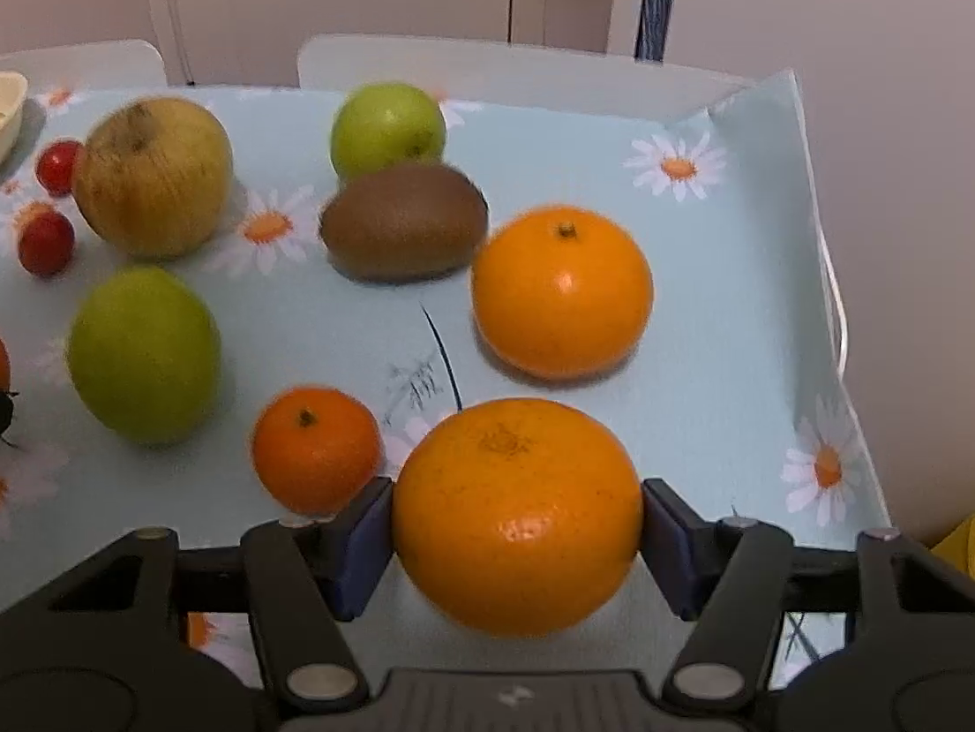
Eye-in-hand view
Query: Quick one: tapping the big orange at (516,508) to move it nearer the green fruit at (144,344). right or left side, as seen in the image?
Result: Right.
Query: If the green fruit at (144,344) rolls and bumps the big orange at (516,508), does the big orange at (516,508) get pushed right or left as the camera sees it?
Result: Right.
Query: Rotate this image 180 degrees: would the green fruit at (144,344) then appear lower than the big orange at (516,508)?
Result: Yes.
